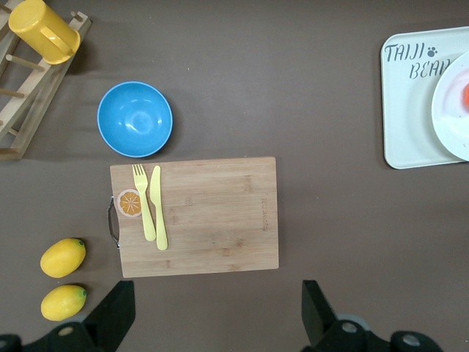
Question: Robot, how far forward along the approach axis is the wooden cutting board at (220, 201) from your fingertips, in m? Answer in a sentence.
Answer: The forward offset of the wooden cutting board at (220, 201) from the gripper's fingertips along the gripper's axis is 0.410 m.

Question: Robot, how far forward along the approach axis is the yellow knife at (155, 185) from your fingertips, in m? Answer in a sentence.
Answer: The forward offset of the yellow knife at (155, 185) from the gripper's fingertips along the gripper's axis is 0.402 m.

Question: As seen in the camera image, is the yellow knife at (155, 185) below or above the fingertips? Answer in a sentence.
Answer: In the camera image, the yellow knife at (155, 185) is above the fingertips.

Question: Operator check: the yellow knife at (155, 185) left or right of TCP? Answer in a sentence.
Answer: In this image, the yellow knife at (155, 185) sits on the gripper's left.

